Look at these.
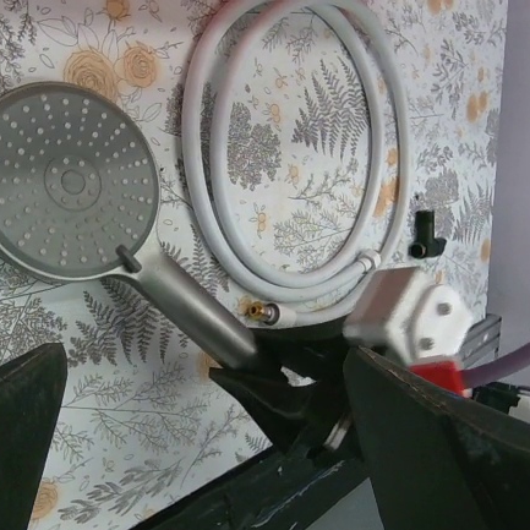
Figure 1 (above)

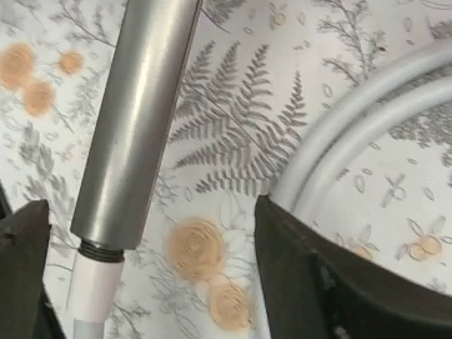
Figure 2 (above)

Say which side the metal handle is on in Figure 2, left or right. left
